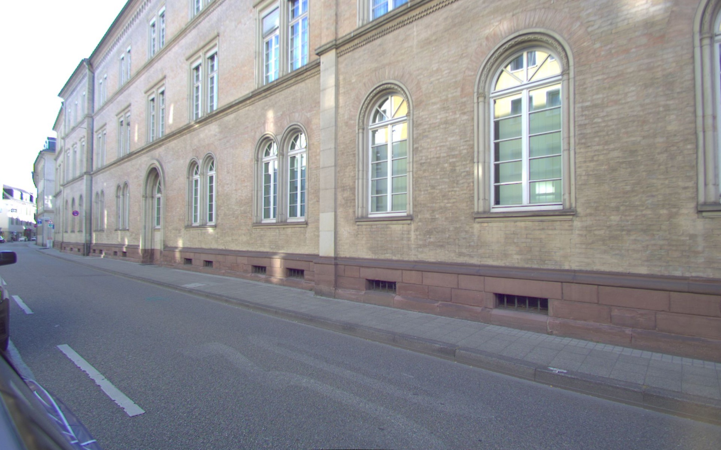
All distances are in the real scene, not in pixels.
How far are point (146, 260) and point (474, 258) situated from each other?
18.3m

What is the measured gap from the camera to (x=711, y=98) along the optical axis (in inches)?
176

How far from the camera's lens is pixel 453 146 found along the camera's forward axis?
682 centimetres

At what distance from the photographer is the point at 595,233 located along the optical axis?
5229 mm

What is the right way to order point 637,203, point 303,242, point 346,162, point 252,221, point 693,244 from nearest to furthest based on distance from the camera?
1. point 693,244
2. point 637,203
3. point 346,162
4. point 303,242
5. point 252,221

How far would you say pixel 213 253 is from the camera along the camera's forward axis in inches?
540

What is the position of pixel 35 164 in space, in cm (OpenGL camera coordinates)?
(-5056, 912, -5926)

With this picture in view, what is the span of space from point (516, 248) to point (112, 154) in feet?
84.7

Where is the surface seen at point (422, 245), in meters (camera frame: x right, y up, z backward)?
(1.30, -0.41, -7.23)

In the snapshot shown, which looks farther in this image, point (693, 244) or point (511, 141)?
point (511, 141)

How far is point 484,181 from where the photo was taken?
6.42 metres

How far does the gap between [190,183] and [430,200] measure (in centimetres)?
1212

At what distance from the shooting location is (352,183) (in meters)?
8.56

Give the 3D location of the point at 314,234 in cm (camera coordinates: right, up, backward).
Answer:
(-107, -27, -992)

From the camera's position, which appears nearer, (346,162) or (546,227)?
(546,227)

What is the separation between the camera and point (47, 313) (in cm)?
718

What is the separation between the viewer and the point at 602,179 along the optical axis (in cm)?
519

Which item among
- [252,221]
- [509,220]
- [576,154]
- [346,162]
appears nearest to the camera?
[576,154]

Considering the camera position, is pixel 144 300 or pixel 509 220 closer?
pixel 509 220

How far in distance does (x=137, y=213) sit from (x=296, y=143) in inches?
534

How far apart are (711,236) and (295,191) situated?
9331 mm

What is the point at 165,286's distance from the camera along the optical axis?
11.7m

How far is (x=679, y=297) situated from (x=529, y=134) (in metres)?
2.97
